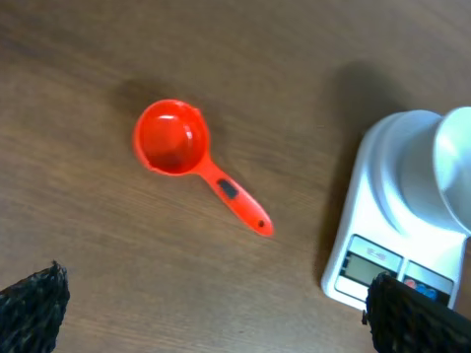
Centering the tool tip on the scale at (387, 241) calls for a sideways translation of 6 inches to the right.
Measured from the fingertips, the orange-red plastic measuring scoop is 7 inches away.
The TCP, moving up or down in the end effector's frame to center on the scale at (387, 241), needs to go 5 inches down.
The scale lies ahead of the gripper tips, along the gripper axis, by 7 inches.
